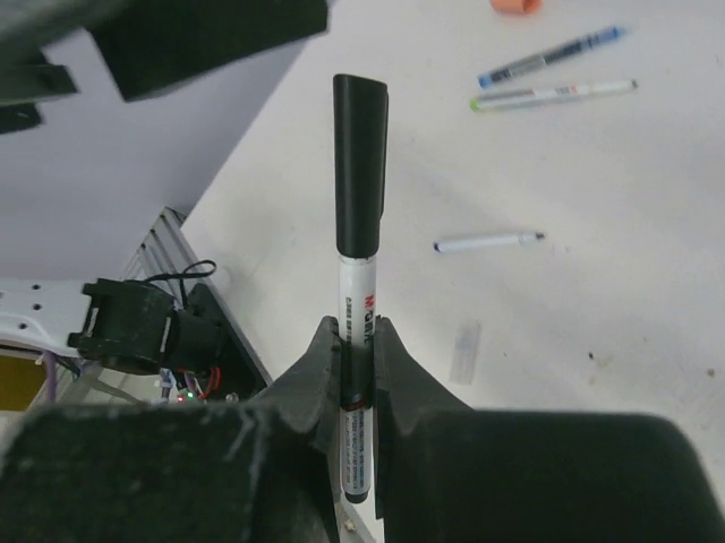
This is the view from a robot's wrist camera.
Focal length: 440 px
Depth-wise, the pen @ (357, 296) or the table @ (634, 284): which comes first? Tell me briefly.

Going with the pen.

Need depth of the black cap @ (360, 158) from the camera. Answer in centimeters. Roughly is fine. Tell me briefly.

That's 9 centimetres.

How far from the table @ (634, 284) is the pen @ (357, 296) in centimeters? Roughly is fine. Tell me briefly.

Just about 24 centimetres.

